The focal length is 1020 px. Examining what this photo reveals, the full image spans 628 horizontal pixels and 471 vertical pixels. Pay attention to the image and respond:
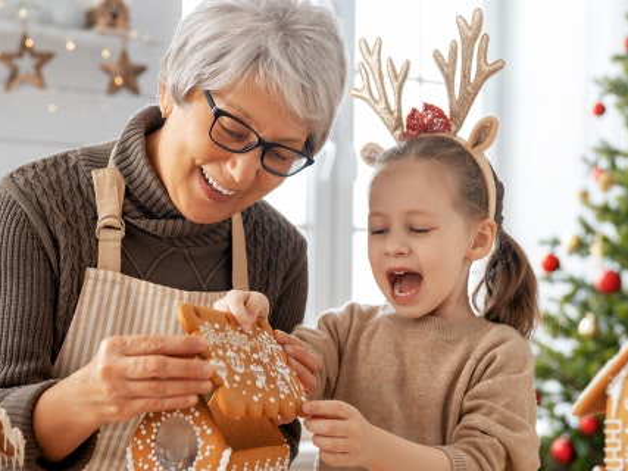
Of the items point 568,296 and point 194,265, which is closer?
point 194,265

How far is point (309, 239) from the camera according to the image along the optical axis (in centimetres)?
382

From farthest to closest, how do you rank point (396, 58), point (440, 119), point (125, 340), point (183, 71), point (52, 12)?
point (396, 58) → point (52, 12) → point (440, 119) → point (183, 71) → point (125, 340)

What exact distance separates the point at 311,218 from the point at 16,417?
101 inches

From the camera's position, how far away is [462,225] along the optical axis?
1.68 metres

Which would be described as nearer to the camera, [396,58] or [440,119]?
[440,119]

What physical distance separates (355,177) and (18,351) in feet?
8.39

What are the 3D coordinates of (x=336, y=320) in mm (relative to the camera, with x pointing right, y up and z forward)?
(39, -149, 1807)

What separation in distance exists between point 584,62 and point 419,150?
283 cm

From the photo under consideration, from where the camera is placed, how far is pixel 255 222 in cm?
179

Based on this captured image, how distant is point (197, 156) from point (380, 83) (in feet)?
1.48

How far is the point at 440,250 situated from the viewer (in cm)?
165

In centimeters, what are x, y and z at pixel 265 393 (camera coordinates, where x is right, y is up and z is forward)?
(-6, -18, 119)

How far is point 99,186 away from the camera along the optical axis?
157 cm

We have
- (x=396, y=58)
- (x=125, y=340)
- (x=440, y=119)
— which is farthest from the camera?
(x=396, y=58)

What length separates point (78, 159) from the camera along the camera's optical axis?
5.30 feet

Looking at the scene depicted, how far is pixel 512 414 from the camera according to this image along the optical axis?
1.56 meters

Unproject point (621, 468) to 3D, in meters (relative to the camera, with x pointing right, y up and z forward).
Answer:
(0.38, -0.29, 1.31)

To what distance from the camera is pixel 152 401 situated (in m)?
1.17

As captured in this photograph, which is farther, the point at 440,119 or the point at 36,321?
the point at 440,119

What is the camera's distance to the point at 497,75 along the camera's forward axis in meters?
4.54

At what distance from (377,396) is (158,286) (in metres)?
0.41

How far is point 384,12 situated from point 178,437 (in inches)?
119
